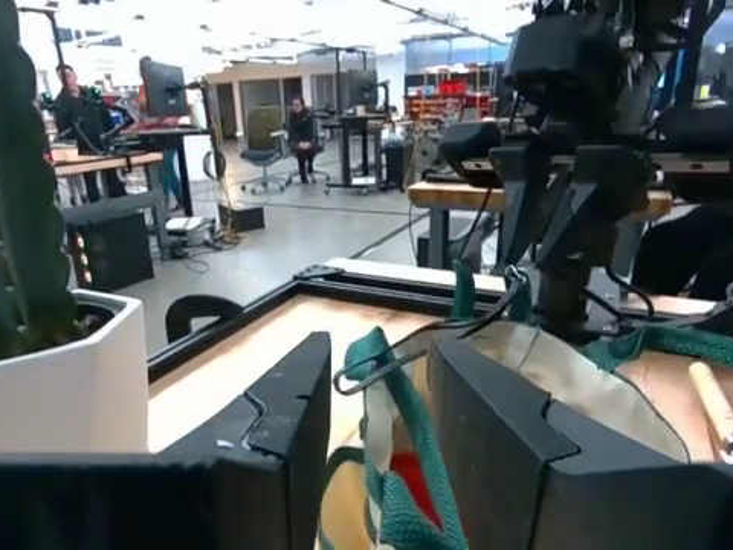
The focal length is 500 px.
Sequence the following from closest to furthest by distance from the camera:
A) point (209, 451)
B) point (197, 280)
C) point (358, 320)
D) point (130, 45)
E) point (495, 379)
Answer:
point (209, 451) < point (495, 379) < point (358, 320) < point (197, 280) < point (130, 45)

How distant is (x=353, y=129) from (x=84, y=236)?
2.812 meters

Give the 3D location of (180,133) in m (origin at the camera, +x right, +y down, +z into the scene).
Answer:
(-1.288, -0.977, 3.361)

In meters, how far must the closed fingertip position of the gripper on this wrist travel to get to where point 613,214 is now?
0.248

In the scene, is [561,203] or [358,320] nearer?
[561,203]

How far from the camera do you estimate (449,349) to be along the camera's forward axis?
97 millimetres

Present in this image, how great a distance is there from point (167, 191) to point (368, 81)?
88.18 inches

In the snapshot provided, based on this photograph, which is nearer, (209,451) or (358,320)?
(209,451)

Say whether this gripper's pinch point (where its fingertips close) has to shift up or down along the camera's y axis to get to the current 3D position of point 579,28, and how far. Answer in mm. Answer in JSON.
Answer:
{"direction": "up", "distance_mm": 151}

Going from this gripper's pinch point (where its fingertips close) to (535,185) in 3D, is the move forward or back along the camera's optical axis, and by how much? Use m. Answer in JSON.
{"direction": "forward", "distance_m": 0.209}

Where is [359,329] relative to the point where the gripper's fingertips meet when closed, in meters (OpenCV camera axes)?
(-0.013, 0.047, 0.502)

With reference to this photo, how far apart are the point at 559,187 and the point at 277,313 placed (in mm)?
428

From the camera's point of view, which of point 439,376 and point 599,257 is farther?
point 599,257

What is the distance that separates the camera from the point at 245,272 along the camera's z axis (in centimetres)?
299.8

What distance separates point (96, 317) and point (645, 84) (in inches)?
15.83

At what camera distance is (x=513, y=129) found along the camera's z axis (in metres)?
0.332

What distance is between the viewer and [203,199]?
4.011 m

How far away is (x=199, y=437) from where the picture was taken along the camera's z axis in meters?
0.063

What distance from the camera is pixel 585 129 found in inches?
12.06

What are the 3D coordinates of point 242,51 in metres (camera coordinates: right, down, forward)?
(-1.157, -2.070, 4.527)

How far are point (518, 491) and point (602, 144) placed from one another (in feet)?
0.921

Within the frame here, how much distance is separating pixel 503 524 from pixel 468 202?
145.8cm

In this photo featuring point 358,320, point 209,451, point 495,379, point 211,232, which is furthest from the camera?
point 211,232

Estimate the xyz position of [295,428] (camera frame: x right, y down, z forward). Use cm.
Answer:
(-1.0, 2.1, 6.6)

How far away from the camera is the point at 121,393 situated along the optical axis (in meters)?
0.331

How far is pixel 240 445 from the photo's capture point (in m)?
0.060

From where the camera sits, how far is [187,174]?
11.878 ft
